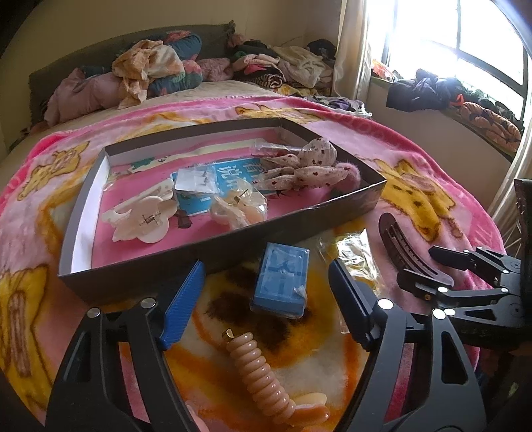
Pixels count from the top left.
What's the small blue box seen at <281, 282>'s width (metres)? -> My estimate is 0.029 metres.
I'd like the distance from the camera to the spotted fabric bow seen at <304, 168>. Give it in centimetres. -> 19.7 centimetres or so.
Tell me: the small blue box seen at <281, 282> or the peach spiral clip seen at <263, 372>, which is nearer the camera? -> The peach spiral clip is in front.
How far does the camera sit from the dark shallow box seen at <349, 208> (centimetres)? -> Depth: 17.5 centimetres.
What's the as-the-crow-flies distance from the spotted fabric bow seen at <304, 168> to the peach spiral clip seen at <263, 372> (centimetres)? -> roughly 17.5 centimetres
